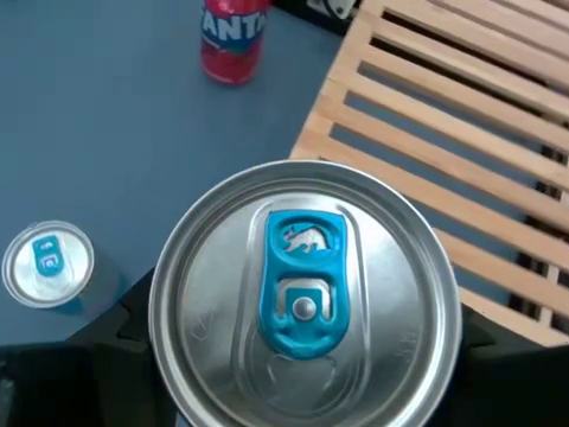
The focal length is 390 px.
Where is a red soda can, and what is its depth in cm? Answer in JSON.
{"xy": [234, 18], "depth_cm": 33.4}
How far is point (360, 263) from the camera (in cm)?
7.8
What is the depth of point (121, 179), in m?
0.374
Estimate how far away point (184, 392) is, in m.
0.069
